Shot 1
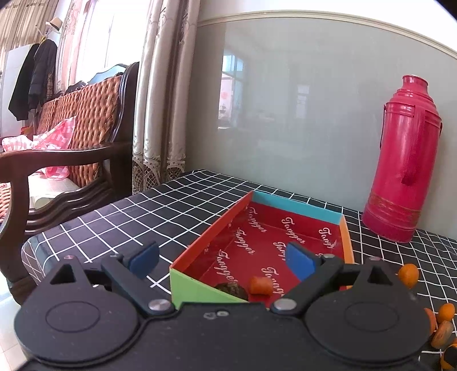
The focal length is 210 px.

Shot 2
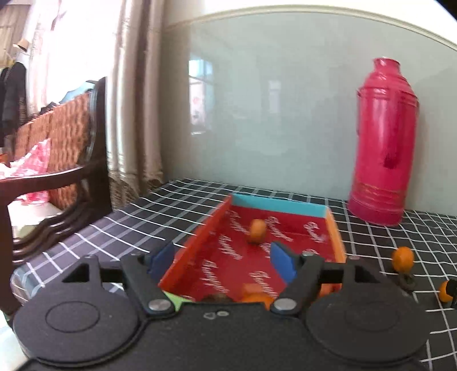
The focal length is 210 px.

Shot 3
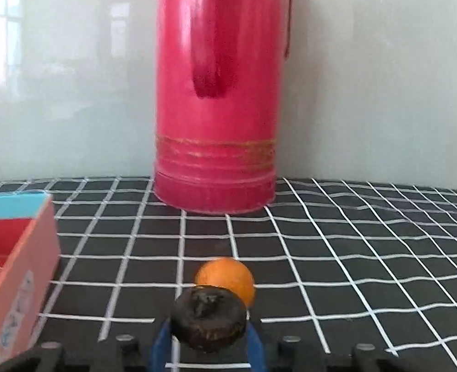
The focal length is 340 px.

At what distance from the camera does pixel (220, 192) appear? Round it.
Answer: about 0.36m
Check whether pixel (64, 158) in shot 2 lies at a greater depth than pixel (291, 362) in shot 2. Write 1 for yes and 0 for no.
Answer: 1
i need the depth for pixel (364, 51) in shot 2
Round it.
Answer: about 0.38m
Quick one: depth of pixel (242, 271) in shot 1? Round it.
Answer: about 0.26m
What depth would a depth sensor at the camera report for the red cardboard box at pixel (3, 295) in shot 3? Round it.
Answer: about 0.14m
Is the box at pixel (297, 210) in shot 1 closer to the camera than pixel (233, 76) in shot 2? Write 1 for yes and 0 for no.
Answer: 1
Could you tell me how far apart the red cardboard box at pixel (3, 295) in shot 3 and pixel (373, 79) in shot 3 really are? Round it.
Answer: about 0.53m
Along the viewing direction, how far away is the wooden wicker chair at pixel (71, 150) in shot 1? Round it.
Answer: about 0.50m
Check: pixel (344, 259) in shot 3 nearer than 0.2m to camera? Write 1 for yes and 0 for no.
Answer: 0
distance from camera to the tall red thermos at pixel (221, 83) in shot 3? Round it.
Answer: about 0.32m
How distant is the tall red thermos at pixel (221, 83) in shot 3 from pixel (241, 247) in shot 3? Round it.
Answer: about 0.16m
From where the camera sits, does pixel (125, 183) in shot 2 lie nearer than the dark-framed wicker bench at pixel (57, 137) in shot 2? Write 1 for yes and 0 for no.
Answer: 1
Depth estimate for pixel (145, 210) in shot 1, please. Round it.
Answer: about 0.38m
